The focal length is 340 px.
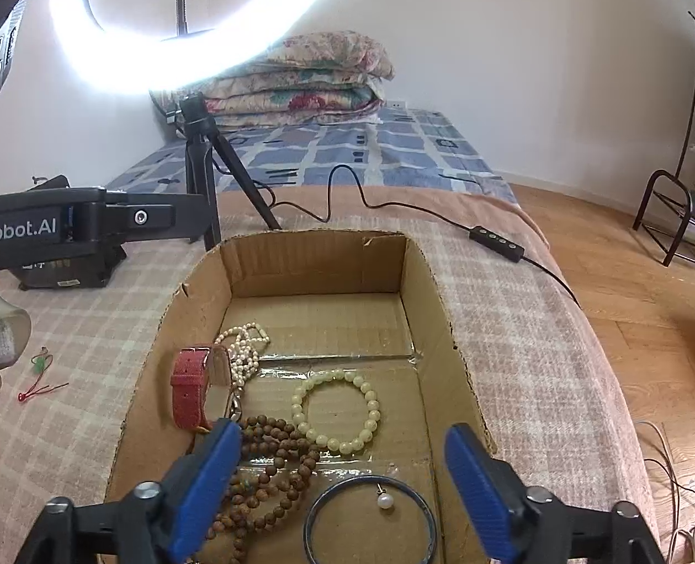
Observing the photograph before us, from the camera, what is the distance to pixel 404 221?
42.3cm

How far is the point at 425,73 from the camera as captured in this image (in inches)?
50.45

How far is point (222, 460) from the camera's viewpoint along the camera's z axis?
85 mm

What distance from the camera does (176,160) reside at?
0.798 m

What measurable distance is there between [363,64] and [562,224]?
1003 millimetres

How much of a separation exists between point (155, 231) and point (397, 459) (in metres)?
0.176

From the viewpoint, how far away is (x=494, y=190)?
571 millimetres

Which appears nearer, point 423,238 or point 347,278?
point 347,278

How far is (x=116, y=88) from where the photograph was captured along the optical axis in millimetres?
724

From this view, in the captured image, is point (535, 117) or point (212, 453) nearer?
point (212, 453)

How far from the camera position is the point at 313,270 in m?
0.292

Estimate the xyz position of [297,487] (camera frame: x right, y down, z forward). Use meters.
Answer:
(-0.028, 0.113, 0.161)

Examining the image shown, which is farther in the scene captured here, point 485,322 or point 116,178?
point 116,178

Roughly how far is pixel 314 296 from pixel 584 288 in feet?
3.160

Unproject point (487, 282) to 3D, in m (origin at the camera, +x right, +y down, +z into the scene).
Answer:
(0.142, -0.003, 0.326)

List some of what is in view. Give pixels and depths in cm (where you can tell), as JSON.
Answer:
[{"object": "small pearl earring", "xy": [383, 502], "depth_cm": 15.6}, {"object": "cream bead bracelet", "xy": [337, 410]}, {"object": "pearl necklace", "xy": [243, 352]}, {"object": "small red-and-green trinket", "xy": [40, 374]}, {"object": "red-strap watch", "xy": [190, 391], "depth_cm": 16.4}, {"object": "blue bangle", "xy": [370, 534]}]

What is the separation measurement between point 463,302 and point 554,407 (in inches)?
4.98

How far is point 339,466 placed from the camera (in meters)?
0.178
